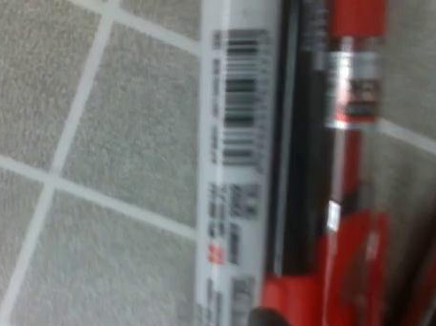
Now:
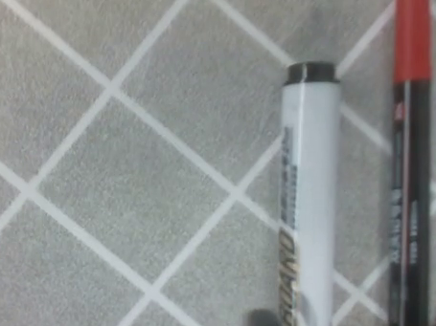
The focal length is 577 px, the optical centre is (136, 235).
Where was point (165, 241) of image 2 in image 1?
out of view
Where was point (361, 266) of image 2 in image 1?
[42, 142]
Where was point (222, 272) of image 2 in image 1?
out of view
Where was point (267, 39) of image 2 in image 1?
out of view
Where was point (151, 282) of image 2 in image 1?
out of view
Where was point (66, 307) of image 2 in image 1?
out of view
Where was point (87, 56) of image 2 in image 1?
out of view
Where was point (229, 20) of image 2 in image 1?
out of view
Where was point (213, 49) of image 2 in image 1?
out of view
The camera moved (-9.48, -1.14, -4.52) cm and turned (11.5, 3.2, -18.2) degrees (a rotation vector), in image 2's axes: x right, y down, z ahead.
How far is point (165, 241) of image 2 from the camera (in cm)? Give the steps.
Match in image 1: out of view, so can't triangulate
Depth by eye ≈ 17.9 cm
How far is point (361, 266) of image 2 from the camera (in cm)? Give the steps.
Match in image 1: (42, 142)
Lens distortion: small
Without the rotation = (42, 142) rotated by (-11.5, -3.2, 18.2) degrees = (26, 227)
Disparity in x = 26 − 361 = -335 px
Pixels from centre = 26 − 136 = -110 px
Depth = (focal length × move right − pixels from centre × move ahead) ÷ disparity = (577 × (-9.48) − (-110) × (-4.52)) ÷ (-335) = (-5469.96 − 497.2) ÷ (-335) = -5967.16 ÷ (-335) = 17.8 cm
